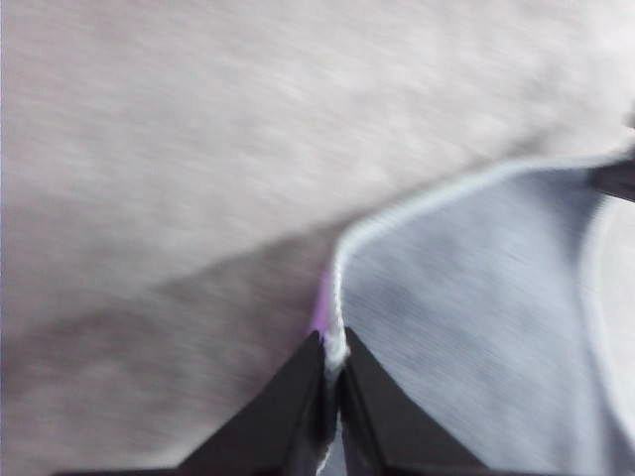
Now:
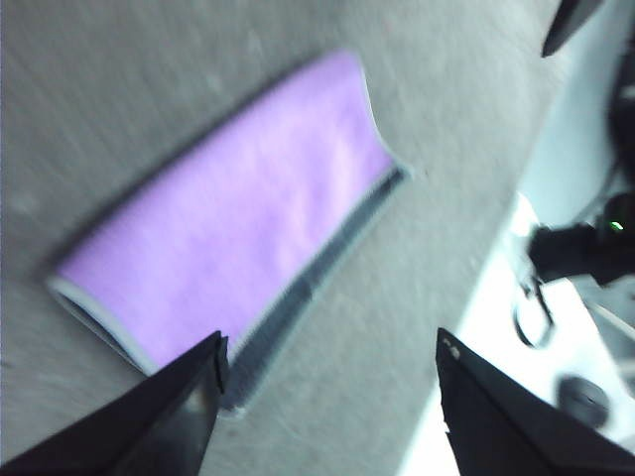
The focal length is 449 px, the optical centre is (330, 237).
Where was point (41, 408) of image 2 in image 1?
out of view
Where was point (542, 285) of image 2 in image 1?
out of view
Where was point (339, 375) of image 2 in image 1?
out of view
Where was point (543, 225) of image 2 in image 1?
out of view
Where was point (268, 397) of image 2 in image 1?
out of view
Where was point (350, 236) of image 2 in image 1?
out of view
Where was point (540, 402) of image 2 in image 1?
on the gripper
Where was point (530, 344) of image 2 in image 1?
out of view
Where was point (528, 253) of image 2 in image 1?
out of view
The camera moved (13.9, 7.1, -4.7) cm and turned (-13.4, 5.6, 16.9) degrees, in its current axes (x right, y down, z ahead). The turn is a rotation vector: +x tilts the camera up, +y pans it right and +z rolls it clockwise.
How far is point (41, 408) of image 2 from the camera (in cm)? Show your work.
In image 1: out of view, so can't triangulate
Depth: about 20.4 cm
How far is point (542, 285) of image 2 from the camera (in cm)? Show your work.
In image 1: out of view, so can't triangulate
Depth: about 56.3 cm
